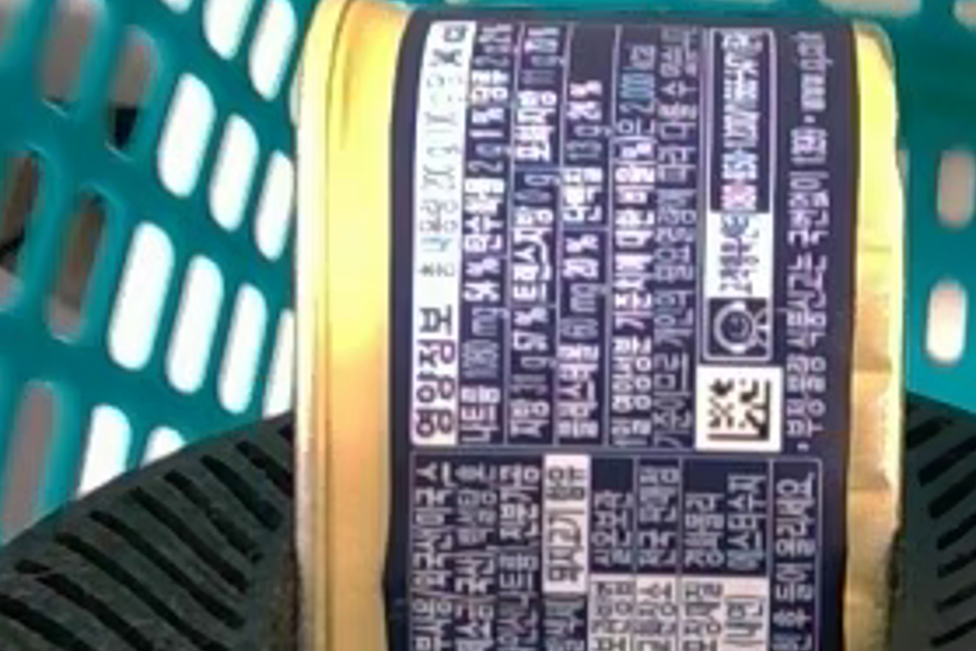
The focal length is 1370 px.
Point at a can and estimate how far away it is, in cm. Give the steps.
Position in the image: (599, 292)
Edge pixels: (299, 516), (897, 516)
Apparent size = 897 - 299 = 598 px
Actual size: about 4.8 cm
Depth = focal length * actual size / apparent size = 1370 * 4.8 / 598 = 11.0 cm
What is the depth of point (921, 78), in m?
0.36
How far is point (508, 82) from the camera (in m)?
0.11
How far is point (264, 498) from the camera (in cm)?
11.4
